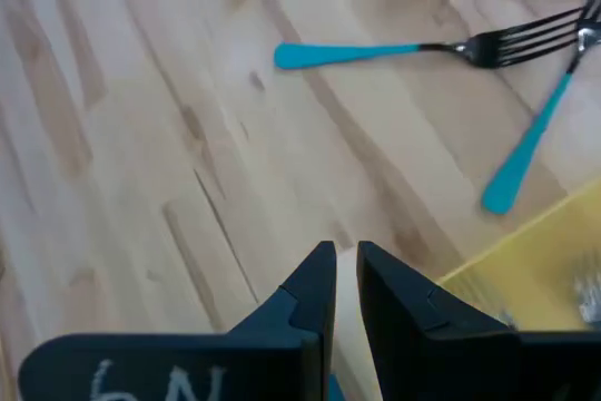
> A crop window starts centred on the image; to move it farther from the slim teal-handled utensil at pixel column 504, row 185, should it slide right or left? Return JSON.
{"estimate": "left"}
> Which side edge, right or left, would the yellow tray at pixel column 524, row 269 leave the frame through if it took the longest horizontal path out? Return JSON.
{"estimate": "left"}
